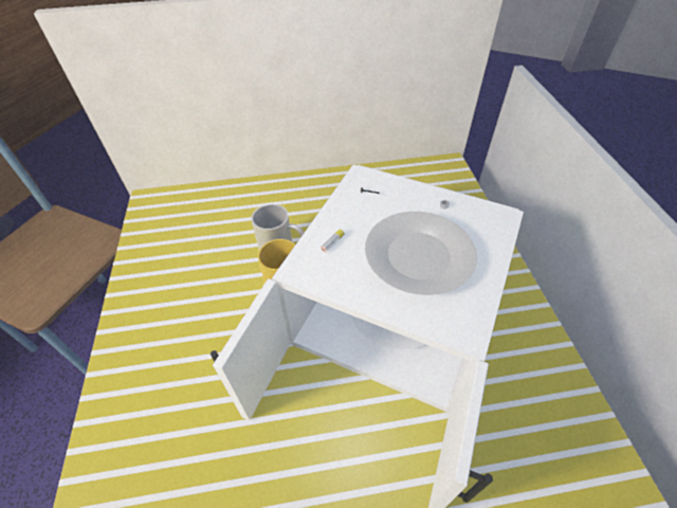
Q1. Which one is farther, camera-wise: the surface at 170,135 or the plate @ 420,253? Reply in plain English.
A1. The surface at 170,135 is the farther one.

Q2. The surface at 69,413 nearer to the lens than the surface at 371,232? True or false?
A2. False

Q3. Is the surface at 640,175 more in the foreground than the surface at 476,279? True or false?
A3. False

